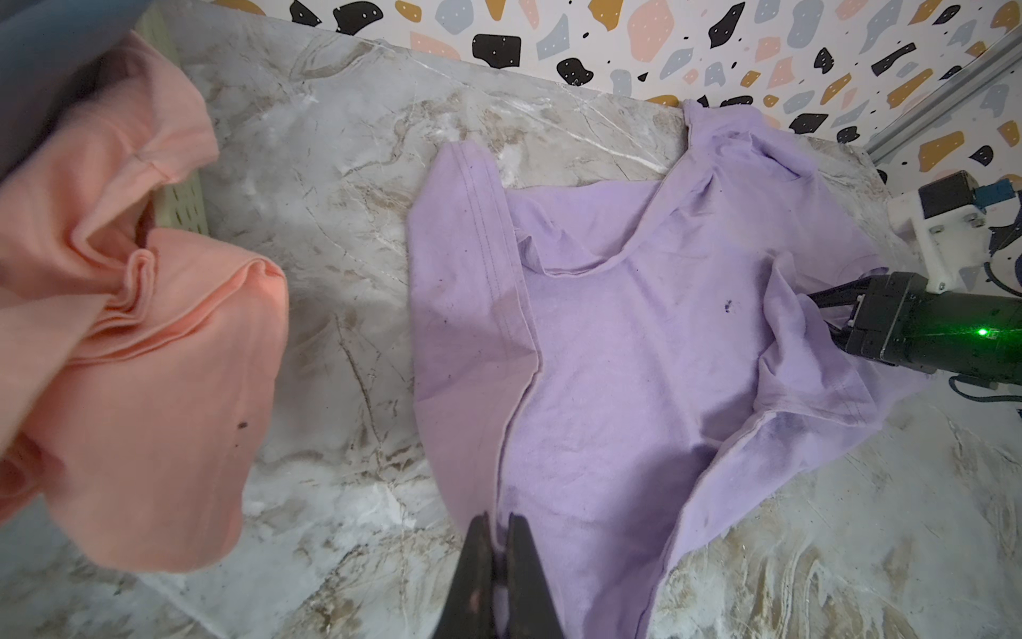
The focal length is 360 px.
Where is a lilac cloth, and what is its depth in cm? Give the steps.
Pixel: (636, 382)
Edge pixels: (461, 142), (769, 494)
Size in the image = sqrt((769 - 461)^2 + (494 - 142)^2) = 468 px
Actual size: about 38.0 cm
Depth = focal length * actual size / size in the image = 360 * 38.0 / 468 = 29.2 cm
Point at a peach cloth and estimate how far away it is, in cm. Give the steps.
Pixel: (143, 338)
Edge pixels: (143, 42), (143, 570)
Size in the image = 570 - 42 = 528 px
Actual size: about 19.9 cm
Depth = focal length * actual size / size in the image = 360 * 19.9 / 528 = 13.6 cm
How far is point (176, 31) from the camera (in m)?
0.303
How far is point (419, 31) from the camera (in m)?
0.382
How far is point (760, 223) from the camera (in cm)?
42.1
